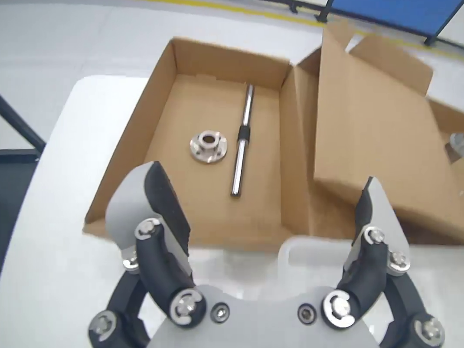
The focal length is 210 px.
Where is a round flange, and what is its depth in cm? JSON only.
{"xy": [208, 146], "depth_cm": 30.7}
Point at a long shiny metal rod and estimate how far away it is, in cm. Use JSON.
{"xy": [245, 129], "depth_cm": 33.9}
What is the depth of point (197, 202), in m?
0.287
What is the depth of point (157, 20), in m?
1.442
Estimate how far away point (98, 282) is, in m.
0.225
